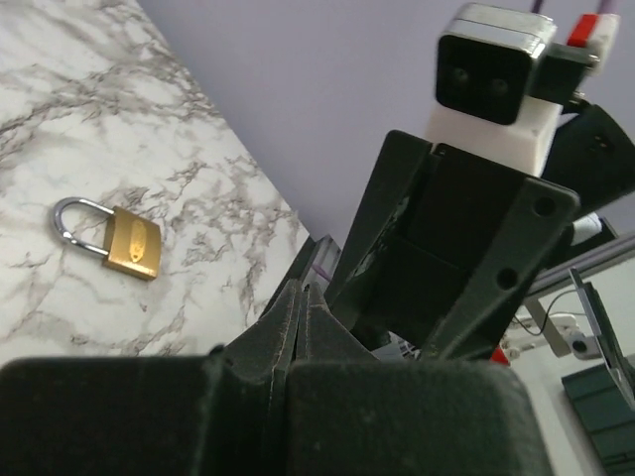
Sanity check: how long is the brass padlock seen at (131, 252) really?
0.098 m
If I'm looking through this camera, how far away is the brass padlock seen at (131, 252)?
0.364 m
